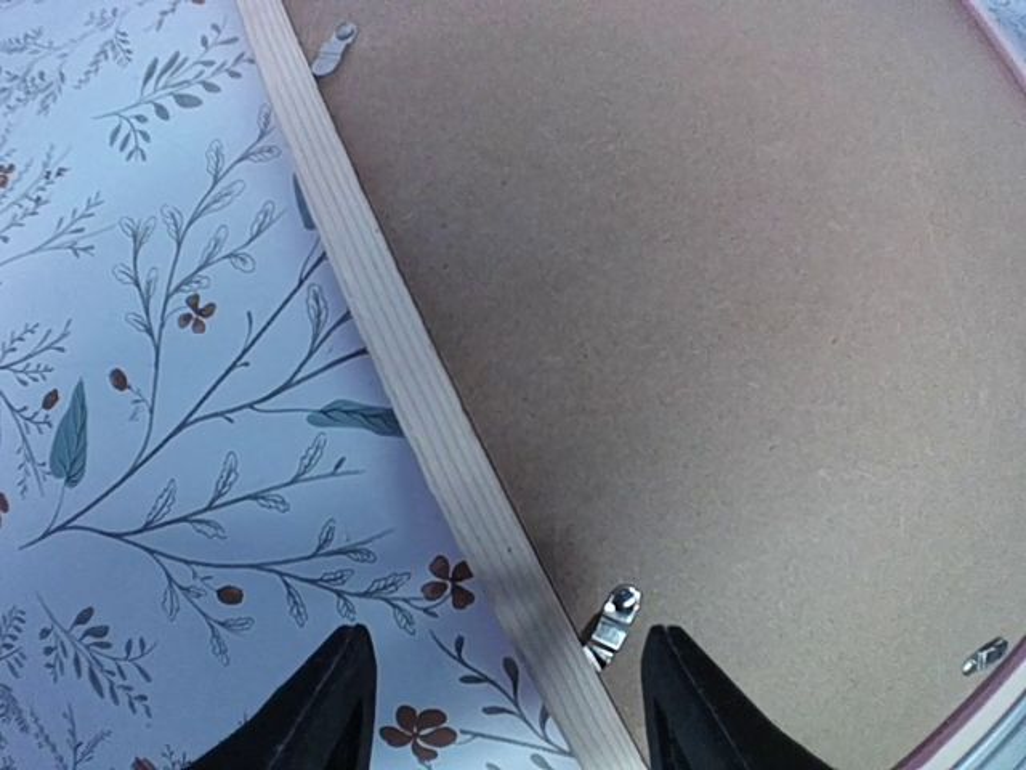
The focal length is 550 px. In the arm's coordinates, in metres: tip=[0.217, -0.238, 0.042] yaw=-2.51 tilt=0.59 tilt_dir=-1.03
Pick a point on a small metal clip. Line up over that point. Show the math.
Small metal clip: at (603, 634)
Where the gripper would land: (502, 613)
Error right in the picture ≈ 0.025 m
Error up in the picture ≈ -0.008 m
Picture right, in the arm's axes = (cos(yaw), sin(yaw)) = (cos(-2.51), sin(-2.51)) = (-0.807, -0.590)
Picture up, in the arm's axes = (-sin(yaw), cos(yaw)) = (0.590, -0.807)
Move = error right * picture right + error up * picture up = 0.025 * (-0.807, -0.590) + (-0.008) * (0.590, -0.807) = (-0.025, -0.008) m
Goal = tip + move = (0.217, -0.238) + (-0.025, -0.008) = (0.192, -0.246) m
Length of the move = sqrt((-0.025)^2 + (-0.008)^2) = 0.026 m
Already lined up (within 0.02 m)? 0.026 >= 0.02, so no
